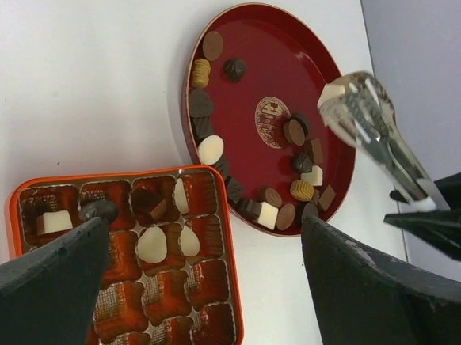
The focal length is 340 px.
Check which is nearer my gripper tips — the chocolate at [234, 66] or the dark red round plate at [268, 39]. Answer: The chocolate
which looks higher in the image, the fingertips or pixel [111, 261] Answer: The fingertips
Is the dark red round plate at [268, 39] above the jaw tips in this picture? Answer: Yes
